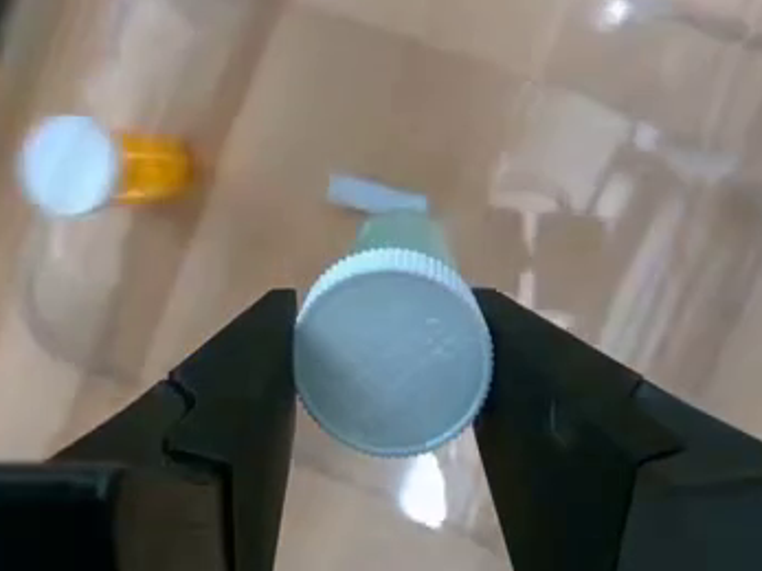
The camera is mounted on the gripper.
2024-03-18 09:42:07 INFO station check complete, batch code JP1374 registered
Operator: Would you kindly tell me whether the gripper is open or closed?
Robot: The gripper is partly open, with its jaws closed on a capped bottle.
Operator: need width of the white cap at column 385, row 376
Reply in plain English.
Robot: That'd be about 2.4 centimeters.
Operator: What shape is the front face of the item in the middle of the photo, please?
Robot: Round, like a disc
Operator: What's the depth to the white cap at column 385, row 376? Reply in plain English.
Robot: Roughly 8.7 centimeters.
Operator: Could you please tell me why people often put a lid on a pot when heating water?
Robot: A lid traps heat and steam, so the water boils sooner.
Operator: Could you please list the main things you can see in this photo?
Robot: Two capped bottles, black gripper jaws, shiny surface
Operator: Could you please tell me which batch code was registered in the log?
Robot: JP1374
